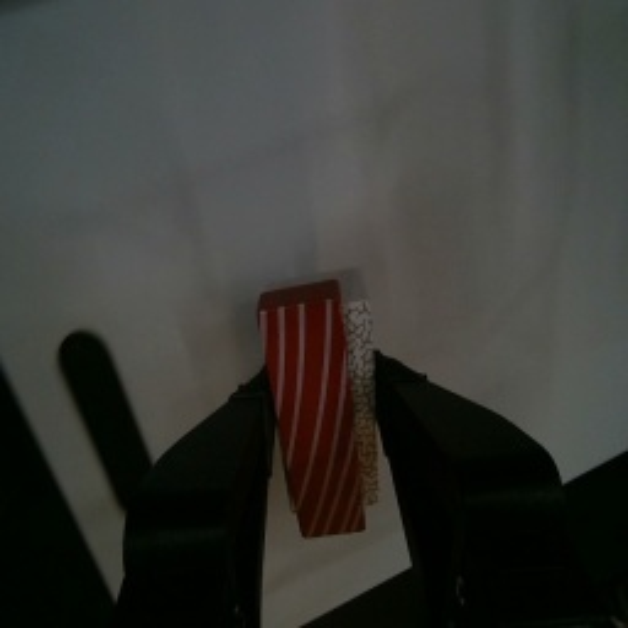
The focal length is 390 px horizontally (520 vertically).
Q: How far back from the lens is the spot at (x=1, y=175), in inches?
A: 4.9
